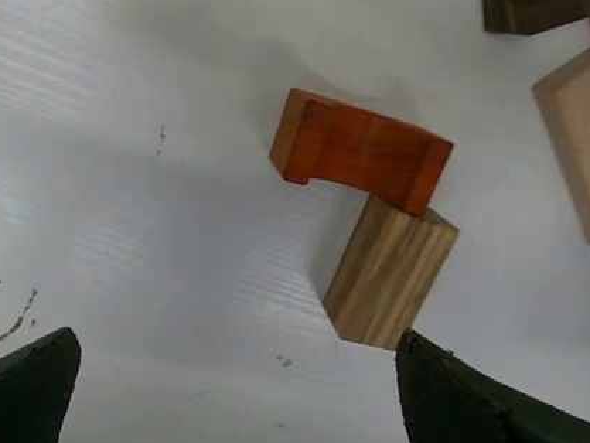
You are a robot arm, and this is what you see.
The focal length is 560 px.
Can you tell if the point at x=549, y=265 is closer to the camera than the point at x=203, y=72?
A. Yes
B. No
B

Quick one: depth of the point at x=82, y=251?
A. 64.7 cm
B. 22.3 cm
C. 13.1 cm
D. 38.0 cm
B

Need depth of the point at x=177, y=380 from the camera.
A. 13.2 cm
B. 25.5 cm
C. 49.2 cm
B

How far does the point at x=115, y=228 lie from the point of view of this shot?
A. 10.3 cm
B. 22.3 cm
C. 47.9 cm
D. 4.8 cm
B

